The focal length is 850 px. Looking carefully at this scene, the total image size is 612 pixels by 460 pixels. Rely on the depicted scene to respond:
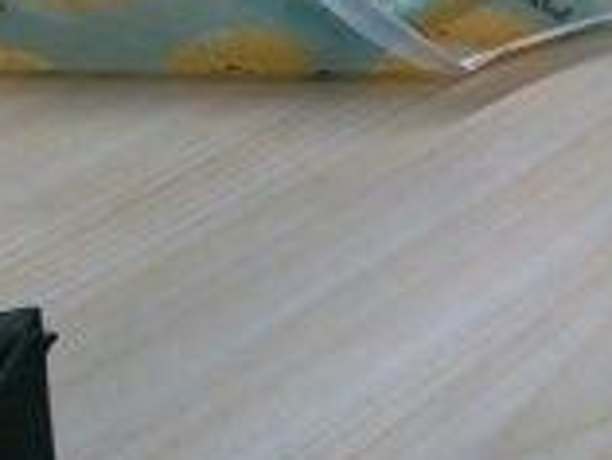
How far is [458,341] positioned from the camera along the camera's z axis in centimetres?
15.3

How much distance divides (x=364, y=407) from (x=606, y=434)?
0.04 metres

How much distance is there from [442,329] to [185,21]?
0.08m

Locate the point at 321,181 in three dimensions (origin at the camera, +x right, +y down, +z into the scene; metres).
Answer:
(0.003, -0.010, 0.176)

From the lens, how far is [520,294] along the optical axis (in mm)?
160

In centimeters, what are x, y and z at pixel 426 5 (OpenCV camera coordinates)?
(2.5, -4.6, 17.7)

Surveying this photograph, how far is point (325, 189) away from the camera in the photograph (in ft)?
0.57

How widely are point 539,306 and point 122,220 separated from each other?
3.25 inches

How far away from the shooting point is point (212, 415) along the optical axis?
0.470 feet

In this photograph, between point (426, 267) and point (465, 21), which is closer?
point (426, 267)

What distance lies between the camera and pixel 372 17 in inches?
6.87

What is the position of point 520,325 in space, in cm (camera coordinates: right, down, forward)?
(3.9, 1.8, 15.6)

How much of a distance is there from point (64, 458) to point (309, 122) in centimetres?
8.8

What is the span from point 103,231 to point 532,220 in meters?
0.09

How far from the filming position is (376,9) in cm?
17.3

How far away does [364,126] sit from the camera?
186mm

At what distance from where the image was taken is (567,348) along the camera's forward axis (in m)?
0.15

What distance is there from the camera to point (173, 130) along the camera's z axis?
0.18 metres

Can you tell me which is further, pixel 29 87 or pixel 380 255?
pixel 29 87
